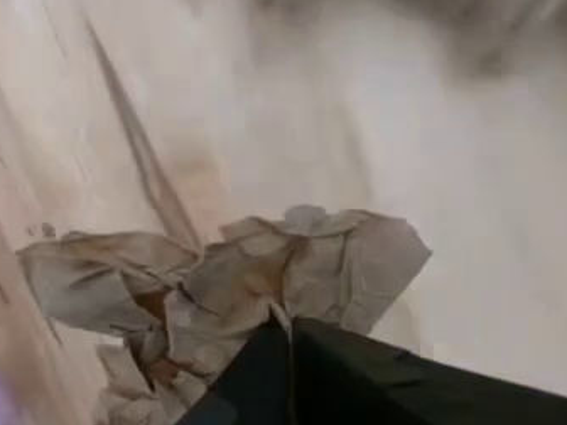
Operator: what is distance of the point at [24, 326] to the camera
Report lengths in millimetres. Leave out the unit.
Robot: 173
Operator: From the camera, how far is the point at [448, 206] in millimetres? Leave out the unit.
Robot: 182
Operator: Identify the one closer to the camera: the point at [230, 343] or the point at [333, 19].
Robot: point at [230, 343]
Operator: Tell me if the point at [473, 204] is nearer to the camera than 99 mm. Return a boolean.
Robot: False
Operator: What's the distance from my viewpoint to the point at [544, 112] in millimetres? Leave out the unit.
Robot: 182
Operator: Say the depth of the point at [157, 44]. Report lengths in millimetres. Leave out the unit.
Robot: 172
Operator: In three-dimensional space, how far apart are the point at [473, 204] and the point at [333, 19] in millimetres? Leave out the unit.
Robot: 74
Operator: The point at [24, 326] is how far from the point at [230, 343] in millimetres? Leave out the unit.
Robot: 93
